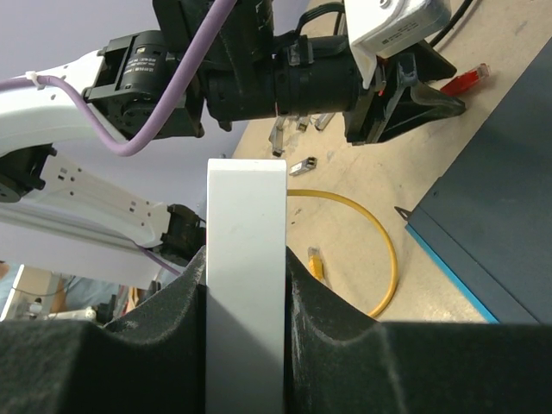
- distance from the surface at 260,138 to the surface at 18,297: 109.9 cm
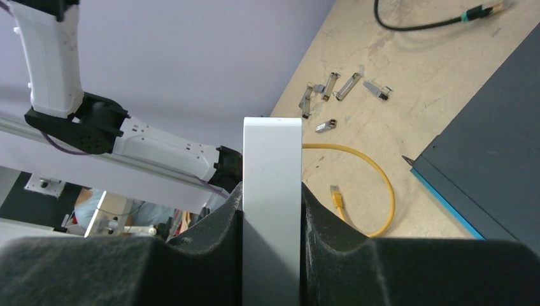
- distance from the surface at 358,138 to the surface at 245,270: 38.9 cm
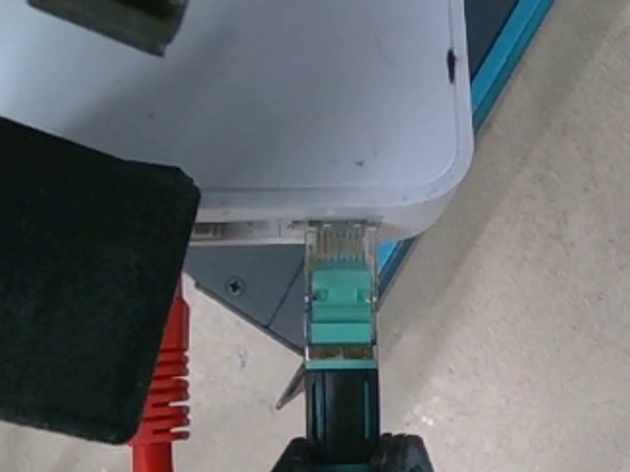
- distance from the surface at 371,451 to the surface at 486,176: 15.7 cm
